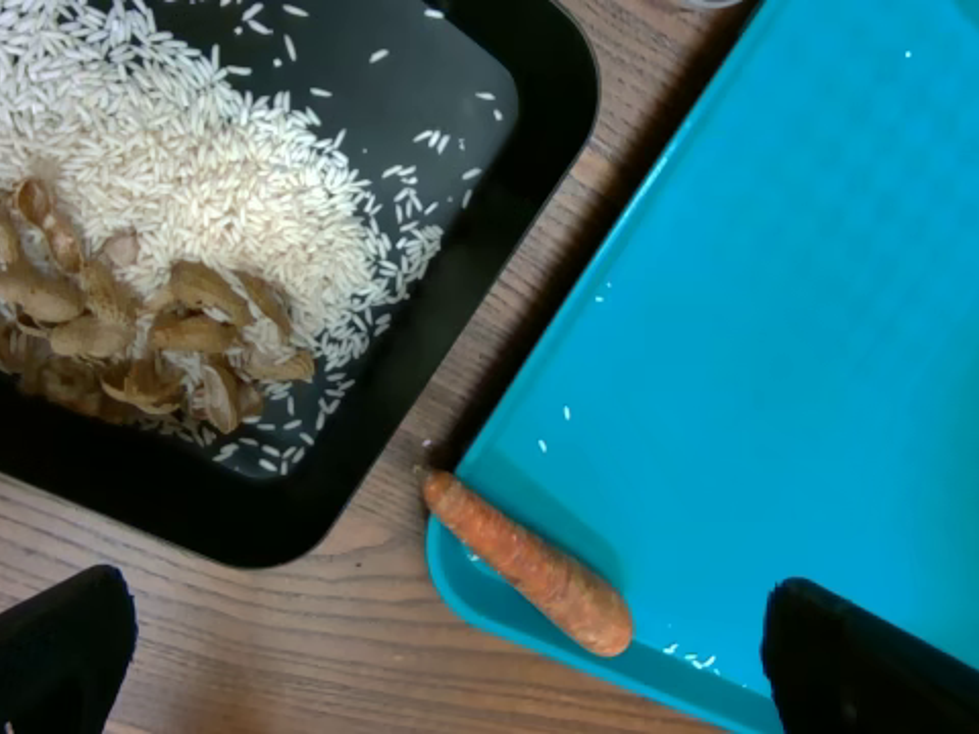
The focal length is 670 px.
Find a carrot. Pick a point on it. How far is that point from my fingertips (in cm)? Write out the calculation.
Where the fingertips would meet: at (443, 603), depth ≈ 9.5 cm
Carrot: at (578, 600), depth ≈ 24.9 cm
Ahead = object depth - fingertip depth = 24.9 - 9.5 = 15.4 cm
Right of the fingertips ≈ 4.9 cm
Down from the fingertips ≈ 5.3 cm
Straight-line distance = sqrt(ahead^2 + right^2 + down^2) = sqrt(15.4^2 + 4.9^2 + 5.3^2) = 17.0 cm
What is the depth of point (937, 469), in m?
0.302
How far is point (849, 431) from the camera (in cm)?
28.5
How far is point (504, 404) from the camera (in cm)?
23.3
